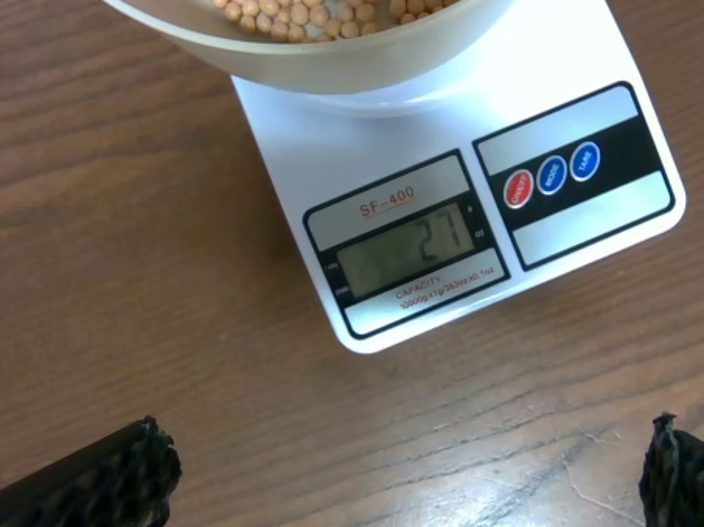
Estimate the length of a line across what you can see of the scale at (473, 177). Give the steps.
True span ≈ 15.0 cm
Opposite edges: (287, 221), (642, 83)
Apparent span = √((642 - 287)² + (221 - 83)²) = 381 px
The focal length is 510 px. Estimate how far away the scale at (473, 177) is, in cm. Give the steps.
Distance = focal length × true span / apparent span = 510 × 15.0 / 381 = 20.1 cm
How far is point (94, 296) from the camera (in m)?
0.220
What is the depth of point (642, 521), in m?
0.206
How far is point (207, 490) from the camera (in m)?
0.212
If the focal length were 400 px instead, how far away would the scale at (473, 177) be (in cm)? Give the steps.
Distance = focal length × true span / apparent span = 400 × 15.0 / 381 = 15.7 cm
